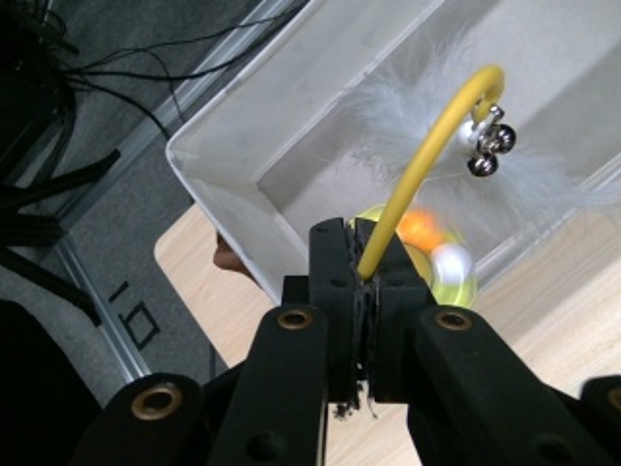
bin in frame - Yes.
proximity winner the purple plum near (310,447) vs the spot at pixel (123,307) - Not in this picture.
